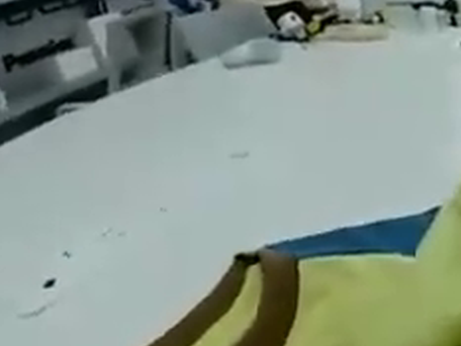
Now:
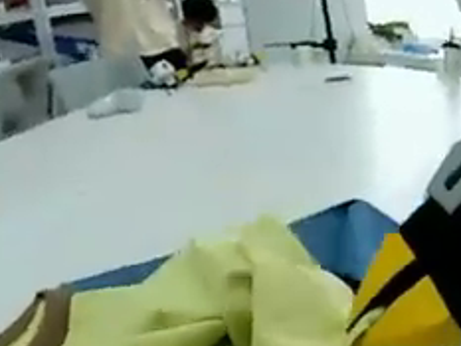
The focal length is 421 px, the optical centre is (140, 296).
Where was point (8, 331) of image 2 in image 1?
[205, 305]
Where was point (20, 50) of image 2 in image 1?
[130, 2]
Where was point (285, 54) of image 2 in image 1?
[409, 14]
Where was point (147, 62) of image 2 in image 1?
[272, 13]
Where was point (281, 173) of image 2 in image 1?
out of view
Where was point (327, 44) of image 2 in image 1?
[448, 6]
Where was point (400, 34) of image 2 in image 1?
out of view
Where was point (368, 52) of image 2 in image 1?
out of view
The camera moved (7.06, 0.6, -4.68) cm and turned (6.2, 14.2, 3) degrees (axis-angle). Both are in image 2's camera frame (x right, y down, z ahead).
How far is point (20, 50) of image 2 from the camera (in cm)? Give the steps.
Same point in image 1: (130, 2)
Lens distortion: too large to triangulate
Estimated depth ≈ 261.4 cm
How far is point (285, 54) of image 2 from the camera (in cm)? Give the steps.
Same point in image 1: (409, 14)
Lens distortion: too large to triangulate
Estimated depth ≈ 163.4 cm
